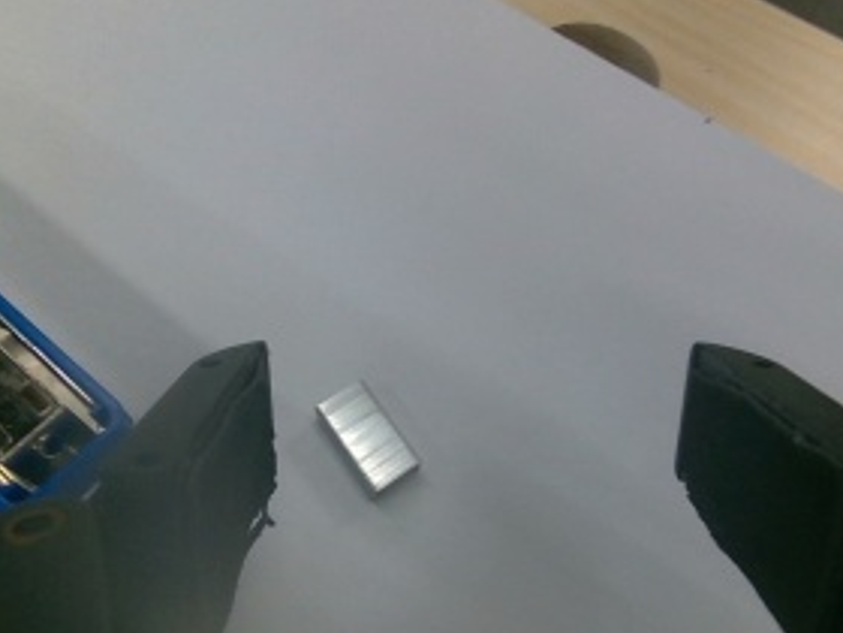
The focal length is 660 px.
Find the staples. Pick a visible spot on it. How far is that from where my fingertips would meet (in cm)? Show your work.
Where the fingertips would meet: at (468, 393), depth ≈ 11.2 cm
Staples: at (368, 435), depth ≈ 14.9 cm
Forward = object depth - fingertip depth = 14.9 - 11.2 = 3.7 cm
Right of the fingertips ≈ -2.0 cm
Down from the fingertips ≈ 1.2 cm
Total distance = sqrt(forward^2 + right^2 + down^2) = sqrt(3.7^2 + (-2.0)^2 + 1.2^2) = 4.4 cm
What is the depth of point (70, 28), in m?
0.202
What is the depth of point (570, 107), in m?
0.202
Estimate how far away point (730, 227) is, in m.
0.186
